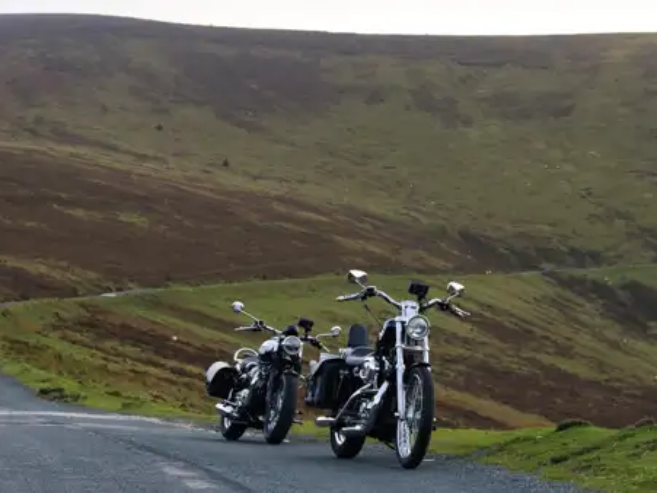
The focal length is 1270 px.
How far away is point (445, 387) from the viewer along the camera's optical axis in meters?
69.1

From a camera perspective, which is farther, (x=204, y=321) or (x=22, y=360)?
(x=204, y=321)

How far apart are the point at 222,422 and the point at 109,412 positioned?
1085 centimetres

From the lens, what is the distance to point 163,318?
74.7 meters

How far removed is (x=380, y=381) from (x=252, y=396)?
4001 mm

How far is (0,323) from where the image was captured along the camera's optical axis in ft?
219

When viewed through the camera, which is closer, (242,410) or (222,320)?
(242,410)

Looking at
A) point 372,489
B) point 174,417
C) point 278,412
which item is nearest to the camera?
point 372,489

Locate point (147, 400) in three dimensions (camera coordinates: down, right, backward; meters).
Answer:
(4.46, -5.24, -37.07)

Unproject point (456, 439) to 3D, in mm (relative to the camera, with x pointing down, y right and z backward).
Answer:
(2710, 1800, -17870)

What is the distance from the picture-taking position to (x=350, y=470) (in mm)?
13709

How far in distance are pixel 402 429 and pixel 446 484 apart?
5.51ft

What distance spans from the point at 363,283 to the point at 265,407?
4.05 metres

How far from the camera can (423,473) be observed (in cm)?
1332

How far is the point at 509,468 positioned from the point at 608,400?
62.8 m

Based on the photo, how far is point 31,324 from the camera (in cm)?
6726

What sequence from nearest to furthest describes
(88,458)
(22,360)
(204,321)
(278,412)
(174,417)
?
(88,458)
(278,412)
(174,417)
(22,360)
(204,321)

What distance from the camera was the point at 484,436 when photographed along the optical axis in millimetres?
18209

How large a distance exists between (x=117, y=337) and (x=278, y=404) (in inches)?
2037

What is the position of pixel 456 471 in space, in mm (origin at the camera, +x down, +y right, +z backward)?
(2380, 1356, -13461)

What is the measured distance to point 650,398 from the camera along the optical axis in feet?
253

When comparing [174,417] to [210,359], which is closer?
[174,417]

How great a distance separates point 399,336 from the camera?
14.0 meters
